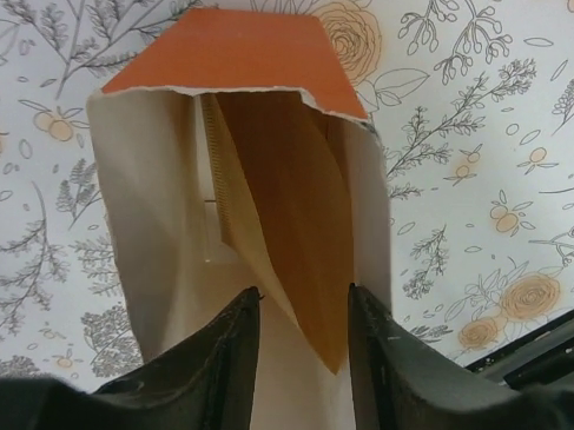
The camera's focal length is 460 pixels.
Estimate the real-world distance between pixel x=422, y=105 and pixel x=213, y=121.
A: 0.054 metres
B: 0.100 metres
C: 0.186 metres
D: 0.345 metres
B
Does pixel x=467, y=276 appear deeper in the image than pixel x=79, y=44?
A: No
B: Yes
B
Tell me the distance between pixel x=79, y=44 and pixel x=467, y=276.
A: 0.241 metres
B: 0.352 metres
A
Out of pixel x=224, y=81 and pixel x=422, y=105, which is closer in?
A: pixel x=224, y=81
B: pixel x=422, y=105
A
Tell me the distance between the camera and pixel x=101, y=41.
A: 0.489 metres
B: 0.752 metres
C: 0.206 metres
D: 0.317 metres
C
